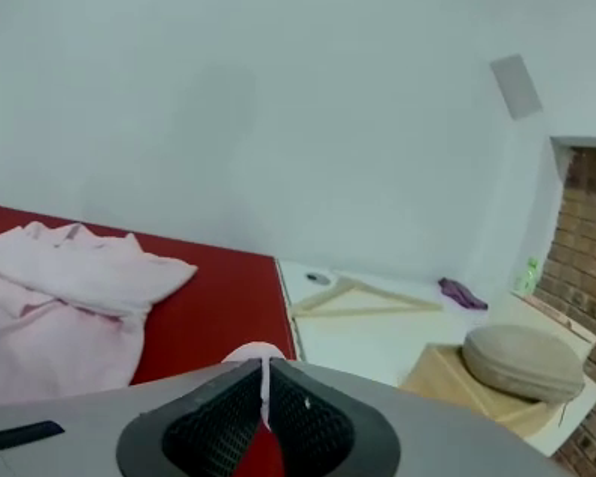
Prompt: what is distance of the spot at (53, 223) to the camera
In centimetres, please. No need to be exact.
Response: Approx. 45 cm

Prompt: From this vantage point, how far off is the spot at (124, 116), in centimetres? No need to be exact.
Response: Approx. 49 cm

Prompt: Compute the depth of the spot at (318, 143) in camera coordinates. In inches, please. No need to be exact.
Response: Approx. 24 in

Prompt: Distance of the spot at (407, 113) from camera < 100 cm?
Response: Yes

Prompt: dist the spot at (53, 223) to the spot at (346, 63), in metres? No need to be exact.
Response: Approx. 0.99 m

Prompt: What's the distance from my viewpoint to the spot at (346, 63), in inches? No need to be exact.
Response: Approx. 22 in

